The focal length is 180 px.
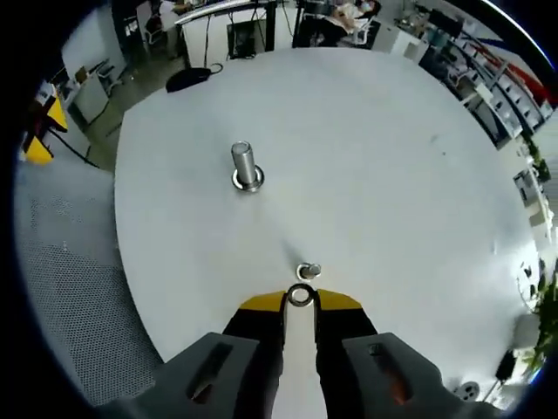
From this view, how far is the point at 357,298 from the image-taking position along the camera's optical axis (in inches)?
6.84

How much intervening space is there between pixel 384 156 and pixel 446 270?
0.198 m

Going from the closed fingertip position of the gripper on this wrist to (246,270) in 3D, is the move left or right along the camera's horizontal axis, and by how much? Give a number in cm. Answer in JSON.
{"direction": "left", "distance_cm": 5.9}

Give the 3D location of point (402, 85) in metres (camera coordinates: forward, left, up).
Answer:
(0.374, -0.313, 0.362)

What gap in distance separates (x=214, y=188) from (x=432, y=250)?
29.8 cm

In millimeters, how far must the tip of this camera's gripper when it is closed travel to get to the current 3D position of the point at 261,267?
67

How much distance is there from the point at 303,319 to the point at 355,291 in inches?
2.42

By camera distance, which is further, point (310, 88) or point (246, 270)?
point (310, 88)

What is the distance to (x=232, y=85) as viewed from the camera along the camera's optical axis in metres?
0.284

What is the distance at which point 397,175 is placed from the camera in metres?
0.237

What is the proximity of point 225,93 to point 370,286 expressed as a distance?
14.78 inches

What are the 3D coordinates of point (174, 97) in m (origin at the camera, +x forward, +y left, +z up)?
(0.270, 0.246, 0.234)

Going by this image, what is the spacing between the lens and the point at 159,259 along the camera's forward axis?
0.546ft

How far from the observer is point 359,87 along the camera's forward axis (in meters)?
0.320

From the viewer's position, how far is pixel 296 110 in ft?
0.870

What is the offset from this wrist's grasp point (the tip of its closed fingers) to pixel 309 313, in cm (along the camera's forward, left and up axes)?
(3.7, -0.4, -4.8)

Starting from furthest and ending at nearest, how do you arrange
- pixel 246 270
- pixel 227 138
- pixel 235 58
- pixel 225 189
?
1. pixel 235 58
2. pixel 227 138
3. pixel 225 189
4. pixel 246 270

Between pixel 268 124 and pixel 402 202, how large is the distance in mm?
220

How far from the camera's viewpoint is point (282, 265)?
0.592 feet

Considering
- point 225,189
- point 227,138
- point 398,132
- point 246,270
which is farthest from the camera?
point 398,132

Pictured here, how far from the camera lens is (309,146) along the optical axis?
0.783ft

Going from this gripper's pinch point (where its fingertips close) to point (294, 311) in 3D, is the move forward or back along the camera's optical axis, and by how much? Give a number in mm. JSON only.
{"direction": "forward", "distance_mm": 37}

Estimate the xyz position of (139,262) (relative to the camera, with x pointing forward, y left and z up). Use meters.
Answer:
(0.161, 0.190, -0.064)

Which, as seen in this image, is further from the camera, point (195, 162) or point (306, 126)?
point (306, 126)

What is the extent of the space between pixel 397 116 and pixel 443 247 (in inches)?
10.33

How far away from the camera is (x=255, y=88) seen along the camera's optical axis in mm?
283

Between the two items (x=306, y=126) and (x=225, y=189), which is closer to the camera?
(x=225, y=189)
